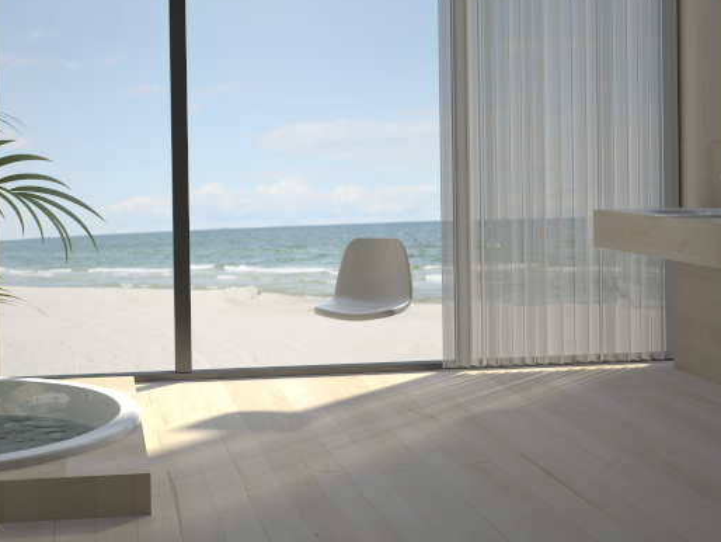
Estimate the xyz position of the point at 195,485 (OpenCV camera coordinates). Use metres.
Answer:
(-0.53, 0.69, 4.04)

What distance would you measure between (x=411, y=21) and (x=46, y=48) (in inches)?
185

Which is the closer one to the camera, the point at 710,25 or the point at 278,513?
the point at 278,513

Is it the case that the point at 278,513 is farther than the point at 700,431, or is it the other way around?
the point at 700,431

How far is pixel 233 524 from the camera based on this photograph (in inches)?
142

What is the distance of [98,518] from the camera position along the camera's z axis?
3.66 metres

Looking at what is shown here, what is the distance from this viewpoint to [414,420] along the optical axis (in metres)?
5.01

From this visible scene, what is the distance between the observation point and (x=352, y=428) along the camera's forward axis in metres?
4.86

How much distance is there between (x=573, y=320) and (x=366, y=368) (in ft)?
3.35

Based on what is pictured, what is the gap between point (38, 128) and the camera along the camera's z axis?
50.6ft

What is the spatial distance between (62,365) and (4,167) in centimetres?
263

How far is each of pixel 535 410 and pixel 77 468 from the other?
2.13 meters

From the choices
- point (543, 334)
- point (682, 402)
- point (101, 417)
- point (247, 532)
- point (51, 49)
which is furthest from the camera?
point (51, 49)

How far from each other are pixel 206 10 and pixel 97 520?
42.3 ft

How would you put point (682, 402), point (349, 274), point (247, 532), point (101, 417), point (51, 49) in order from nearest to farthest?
point (247, 532) < point (101, 417) < point (682, 402) < point (349, 274) < point (51, 49)

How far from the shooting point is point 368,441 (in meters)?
4.65

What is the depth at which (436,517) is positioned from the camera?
3699 mm

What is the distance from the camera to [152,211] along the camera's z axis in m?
15.9

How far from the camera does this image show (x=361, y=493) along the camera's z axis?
3.95 meters

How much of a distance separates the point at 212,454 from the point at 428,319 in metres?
12.0

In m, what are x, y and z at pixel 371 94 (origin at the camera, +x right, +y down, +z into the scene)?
(0.14, -2.29, 16.12)

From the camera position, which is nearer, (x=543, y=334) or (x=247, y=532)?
(x=247, y=532)

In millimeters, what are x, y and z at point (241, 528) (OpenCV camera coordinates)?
(-339, 729, 3579)
